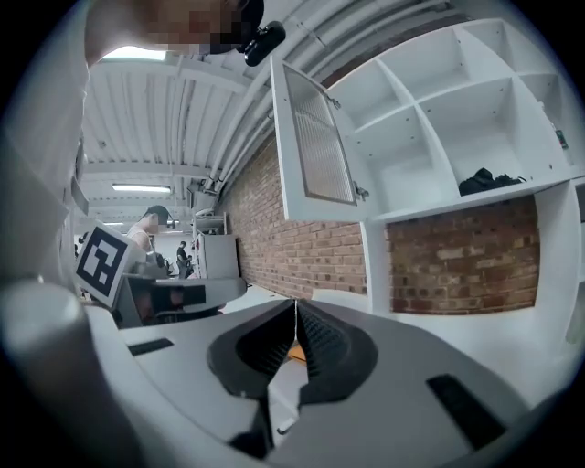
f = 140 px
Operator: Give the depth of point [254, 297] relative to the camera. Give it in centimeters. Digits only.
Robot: 129.1
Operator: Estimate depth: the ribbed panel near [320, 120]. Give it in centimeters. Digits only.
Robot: 37.0
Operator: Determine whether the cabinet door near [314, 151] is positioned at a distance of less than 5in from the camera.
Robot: nope
